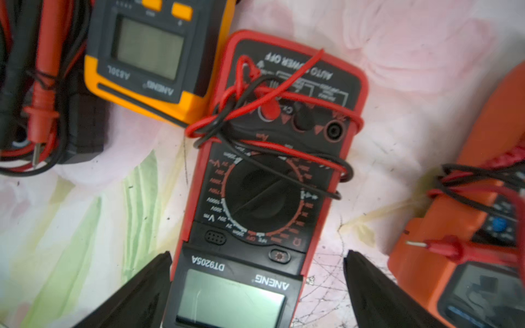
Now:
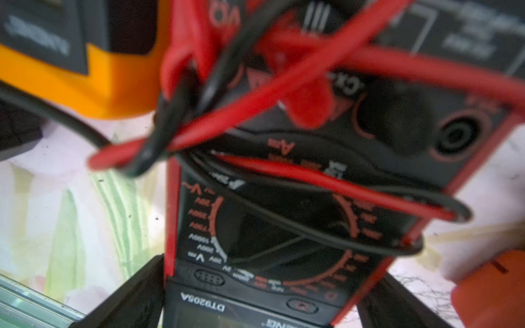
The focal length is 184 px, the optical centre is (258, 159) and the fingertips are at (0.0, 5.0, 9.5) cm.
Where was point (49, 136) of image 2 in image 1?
[104, 152]
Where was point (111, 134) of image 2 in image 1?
[149, 153]
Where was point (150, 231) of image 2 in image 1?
[160, 232]
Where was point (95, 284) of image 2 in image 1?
[86, 305]
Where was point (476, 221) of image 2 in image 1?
[382, 203]
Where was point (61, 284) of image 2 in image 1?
[48, 310]
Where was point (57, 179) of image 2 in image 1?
[94, 187]
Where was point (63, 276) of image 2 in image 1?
[54, 298]
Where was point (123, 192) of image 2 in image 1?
[146, 196]
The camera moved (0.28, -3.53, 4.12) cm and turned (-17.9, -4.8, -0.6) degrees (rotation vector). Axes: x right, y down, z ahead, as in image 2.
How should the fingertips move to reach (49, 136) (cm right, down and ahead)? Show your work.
In image 1: (104, 152)
Lens distortion: small
Without the rotation = (104, 152) rotated by (17.9, 4.8, 0.6) degrees = (121, 93)
Shift in x = 121 - 49 = 72 px
Pixels from centre = 121 - 258 = -137 px
Depth = (focal length * move right - pixels from centre * move ahead) / shift = (184 * 0.28 - (-137) * 4.12) / 72 = (51.52 - (-564.44)) / 72 = 615.96 / 72 = 8.6 cm
Right of the camera = (x - centre x) * depth / focal length = (49 - 258) * 8.6 / 184 = -9.8 cm
Down from the camera = (y - centre y) * depth / focal length = (136 - 159) * 8.6 / 184 = -1.1 cm
From the fingertips = (right, down, depth) - fingertips = (-9.8, -1.1, 8.6) - (0.0, 5.0, 9.5) = (-9.8, -6.1, -0.9) cm
Between the fingers? no
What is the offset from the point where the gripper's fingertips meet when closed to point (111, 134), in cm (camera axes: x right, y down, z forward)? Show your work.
In image 1: (149, 153)
Lens distortion: small
Without the rotation = (149, 153) rotated by (17.9, 4.8, 0.6) degrees = (163, 93)
Shift in x = 163 - 111 = 52 px
Pixels from centre = 163 - 258 = -95 px
Depth = (focal length * move right - pixels from centre * move ahead) / shift = (184 * 0.28 - (-95) * 4.12) / 52 = (51.52 - (-391.4)) / 52 = 442.92 / 52 = 8.5 cm
Right of the camera = (x - centre x) * depth / focal length = (111 - 258) * 8.5 / 184 = -6.8 cm
Down from the camera = (y - centre y) * depth / focal length = (134 - 159) * 8.5 / 184 = -1.2 cm
From the fingertips = (right, down, depth) - fingertips = (-6.8, -1.2, 8.5) - (0.0, 5.0, 9.5) = (-6.8, -6.2, -1.0) cm
Between the fingers? no
